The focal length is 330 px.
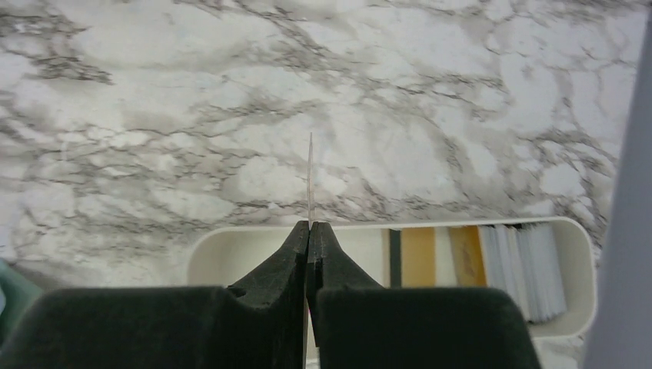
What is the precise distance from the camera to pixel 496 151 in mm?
368

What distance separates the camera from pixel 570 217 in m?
0.377

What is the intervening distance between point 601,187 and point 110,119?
0.533 metres

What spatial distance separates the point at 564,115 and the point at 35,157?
548 mm

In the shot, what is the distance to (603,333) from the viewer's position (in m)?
0.376

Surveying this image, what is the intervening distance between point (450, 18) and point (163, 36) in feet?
0.995

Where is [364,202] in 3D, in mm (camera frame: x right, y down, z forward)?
(36, 16, 339)

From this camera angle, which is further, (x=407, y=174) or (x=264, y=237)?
(x=407, y=174)

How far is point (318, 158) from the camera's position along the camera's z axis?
1.099 feet

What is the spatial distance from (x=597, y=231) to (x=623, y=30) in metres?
0.251

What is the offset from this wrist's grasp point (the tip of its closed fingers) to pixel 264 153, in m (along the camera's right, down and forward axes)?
(-0.055, -0.051, 0.178)

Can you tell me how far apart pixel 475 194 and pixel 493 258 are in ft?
0.276

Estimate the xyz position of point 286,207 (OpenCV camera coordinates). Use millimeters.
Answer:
(-41, 21, 326)

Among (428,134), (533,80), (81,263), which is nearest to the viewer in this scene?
(81,263)

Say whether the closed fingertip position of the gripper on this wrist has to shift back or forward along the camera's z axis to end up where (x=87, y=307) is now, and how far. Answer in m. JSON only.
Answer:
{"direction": "back", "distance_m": 0.117}

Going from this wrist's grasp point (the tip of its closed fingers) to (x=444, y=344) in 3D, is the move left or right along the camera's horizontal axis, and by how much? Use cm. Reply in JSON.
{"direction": "right", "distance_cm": 1.8}

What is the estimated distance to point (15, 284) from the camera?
0.278 meters

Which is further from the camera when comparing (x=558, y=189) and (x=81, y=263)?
(x=558, y=189)

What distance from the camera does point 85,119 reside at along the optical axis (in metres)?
0.303

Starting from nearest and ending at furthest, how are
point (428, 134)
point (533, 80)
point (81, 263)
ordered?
point (81, 263) → point (428, 134) → point (533, 80)

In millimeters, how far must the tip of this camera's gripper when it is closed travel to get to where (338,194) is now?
188

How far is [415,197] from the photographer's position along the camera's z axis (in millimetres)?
348

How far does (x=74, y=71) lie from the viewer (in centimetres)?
30.4

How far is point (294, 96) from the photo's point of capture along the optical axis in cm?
33.6

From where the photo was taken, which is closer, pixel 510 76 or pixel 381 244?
pixel 381 244

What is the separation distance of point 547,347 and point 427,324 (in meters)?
0.433

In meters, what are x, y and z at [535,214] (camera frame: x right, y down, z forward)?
(0.231, 0.031, 0.370)
